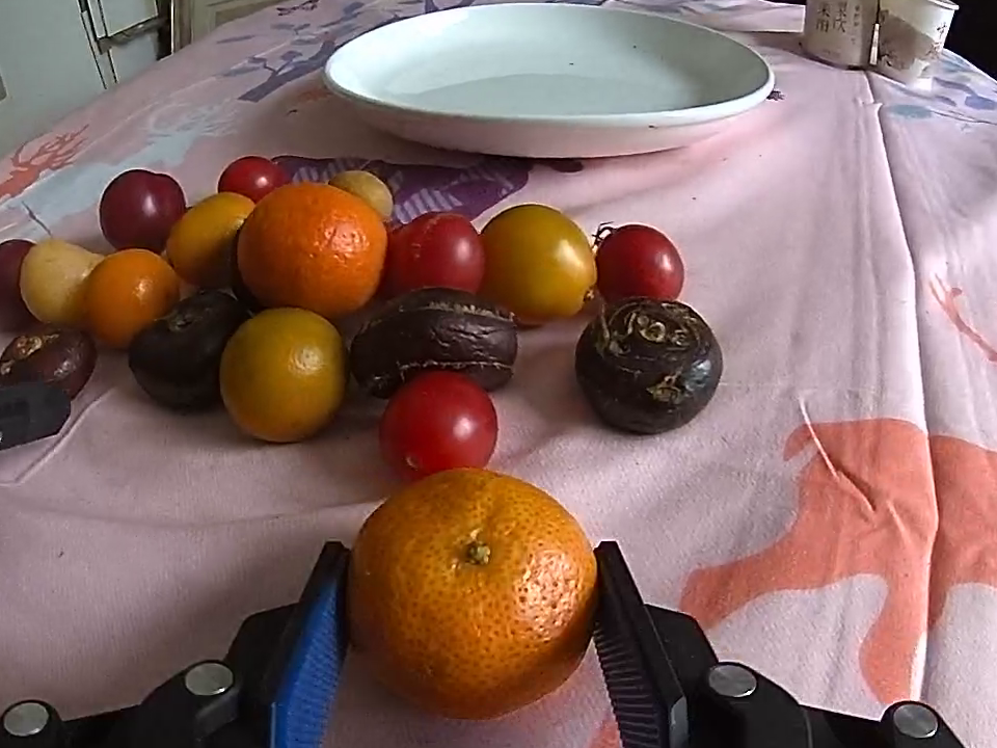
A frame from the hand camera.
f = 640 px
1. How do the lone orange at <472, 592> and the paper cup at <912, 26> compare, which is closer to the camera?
Looking at the lone orange at <472, 592> and the paper cup at <912, 26>, the camera sits closer to the lone orange.
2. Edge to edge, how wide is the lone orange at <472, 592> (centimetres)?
The lone orange at <472, 592> measures 4.1 cm across.
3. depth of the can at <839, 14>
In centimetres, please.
From the lens, the can at <839, 14> is about 39.2 cm away.
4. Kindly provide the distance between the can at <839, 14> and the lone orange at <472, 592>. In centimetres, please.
The lone orange at <472, 592> lies at a distance from the can at <839, 14> of about 54.6 cm.
